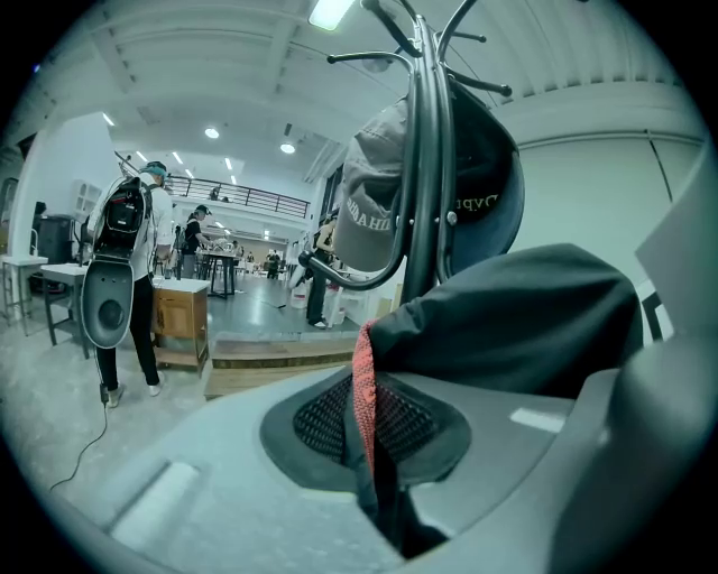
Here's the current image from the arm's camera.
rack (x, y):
(423, 167)
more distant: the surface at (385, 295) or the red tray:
not visible
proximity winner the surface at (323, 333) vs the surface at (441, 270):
surface at (441, 270)
